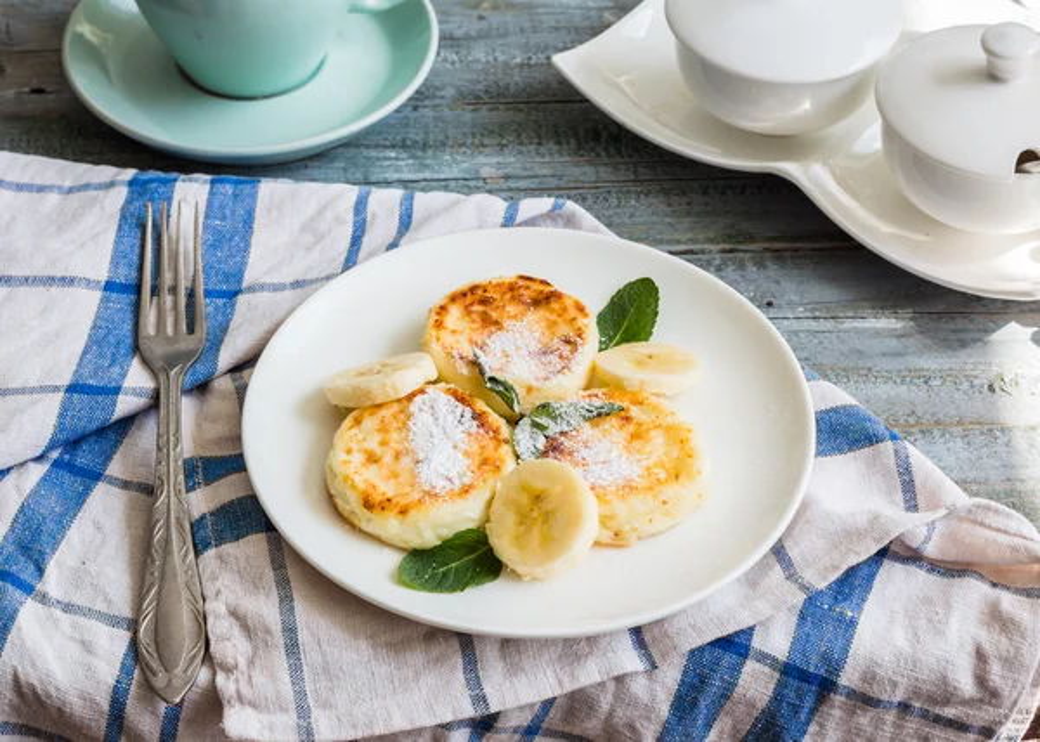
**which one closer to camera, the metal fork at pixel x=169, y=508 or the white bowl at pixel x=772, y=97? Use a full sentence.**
Looking at the metal fork at pixel x=169, y=508 and the white bowl at pixel x=772, y=97, what sits nearer the lens is the metal fork.

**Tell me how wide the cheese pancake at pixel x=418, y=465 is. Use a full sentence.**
The real width of the cheese pancake at pixel x=418, y=465 is roughly 0.060 meters.

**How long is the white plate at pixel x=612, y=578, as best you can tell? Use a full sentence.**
Measured along its longest side, the white plate at pixel x=612, y=578 is about 0.191 meters.

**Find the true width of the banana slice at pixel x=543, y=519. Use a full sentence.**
The estimated width of the banana slice at pixel x=543, y=519 is 0.034 meters.

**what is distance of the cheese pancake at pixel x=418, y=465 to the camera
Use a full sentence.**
In camera coordinates, the cheese pancake at pixel x=418, y=465 has a depth of 0.610 meters.

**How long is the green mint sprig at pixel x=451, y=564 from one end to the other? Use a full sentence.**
Based on the photo, the length of the green mint sprig at pixel x=451, y=564 is estimated at 0.031 meters.

